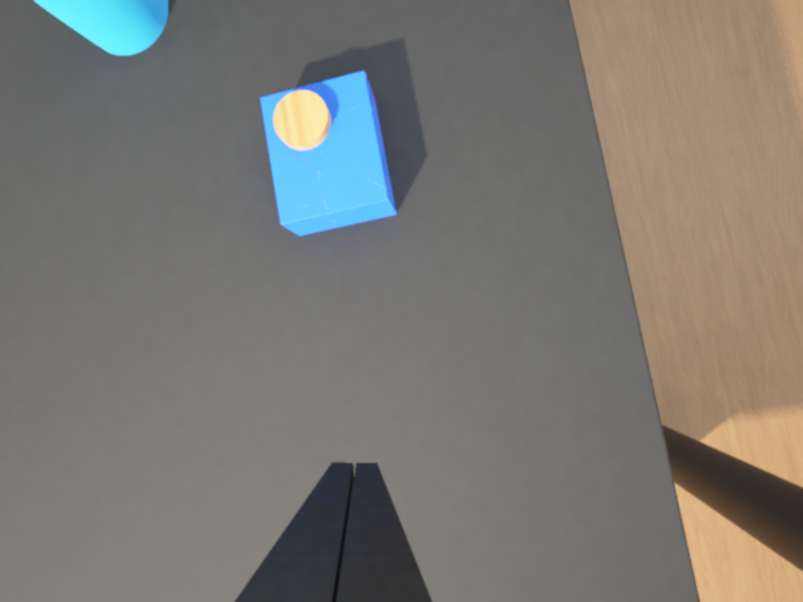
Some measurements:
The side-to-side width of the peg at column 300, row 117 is 37 mm.
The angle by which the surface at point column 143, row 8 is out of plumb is 4 degrees.
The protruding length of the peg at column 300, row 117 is 8 mm.
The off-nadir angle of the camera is 9 degrees.
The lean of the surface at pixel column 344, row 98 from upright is 90 degrees.
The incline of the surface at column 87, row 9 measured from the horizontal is 88 degrees.
